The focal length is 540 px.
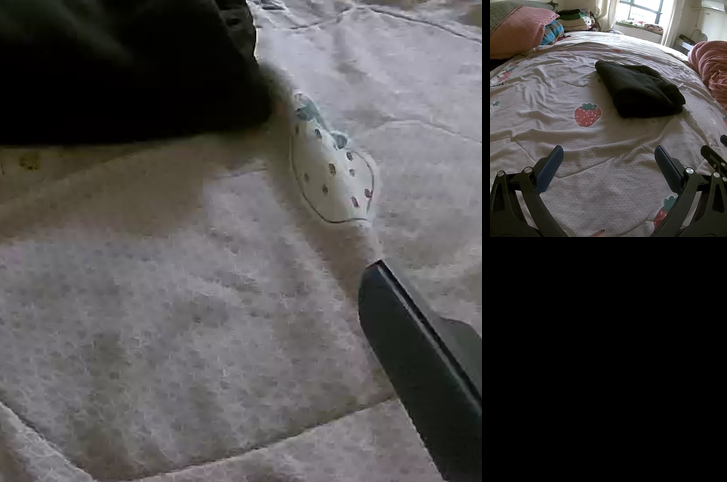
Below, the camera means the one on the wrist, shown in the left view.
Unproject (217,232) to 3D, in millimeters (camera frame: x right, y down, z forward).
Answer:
(-9, -3, 210)

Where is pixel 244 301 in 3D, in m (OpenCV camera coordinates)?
(0.002, 0.022, 0.190)

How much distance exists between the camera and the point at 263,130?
25.3 centimetres

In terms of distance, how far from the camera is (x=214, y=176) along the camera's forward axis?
0.231m

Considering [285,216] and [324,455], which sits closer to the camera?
[324,455]

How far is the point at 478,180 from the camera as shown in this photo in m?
0.239

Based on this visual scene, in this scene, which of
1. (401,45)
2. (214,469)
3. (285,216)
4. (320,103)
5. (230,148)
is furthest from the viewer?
(401,45)

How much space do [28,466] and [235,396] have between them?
2.62 inches

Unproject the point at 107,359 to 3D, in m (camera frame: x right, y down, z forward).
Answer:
(-0.042, 0.040, 0.169)

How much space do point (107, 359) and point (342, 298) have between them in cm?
8.3

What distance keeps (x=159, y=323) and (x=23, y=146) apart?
0.386ft

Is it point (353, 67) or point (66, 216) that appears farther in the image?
point (353, 67)

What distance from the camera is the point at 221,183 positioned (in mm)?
229

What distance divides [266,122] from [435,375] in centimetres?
18.7

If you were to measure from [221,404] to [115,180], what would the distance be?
107mm

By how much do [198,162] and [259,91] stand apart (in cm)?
4.6

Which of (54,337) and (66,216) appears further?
(66,216)

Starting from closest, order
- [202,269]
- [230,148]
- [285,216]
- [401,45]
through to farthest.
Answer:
[202,269], [285,216], [230,148], [401,45]

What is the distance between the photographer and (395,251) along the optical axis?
20.5 centimetres

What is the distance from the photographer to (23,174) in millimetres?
225

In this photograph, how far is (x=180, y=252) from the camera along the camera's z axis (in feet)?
0.662

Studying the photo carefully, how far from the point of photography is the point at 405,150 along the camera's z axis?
0.248 m

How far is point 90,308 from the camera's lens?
0.594ft
